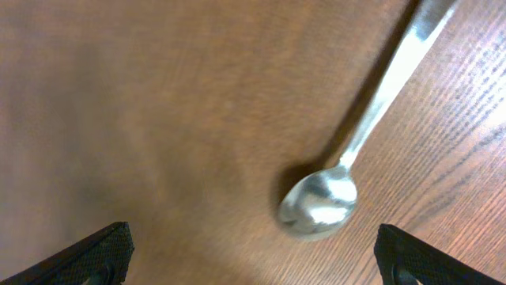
1. whats the distance to the metal spoon at 319,204 from the gripper fingers
Answer in metres. Tell me briefly.
The fingertips are 0.094 m from the metal spoon at 319,204.
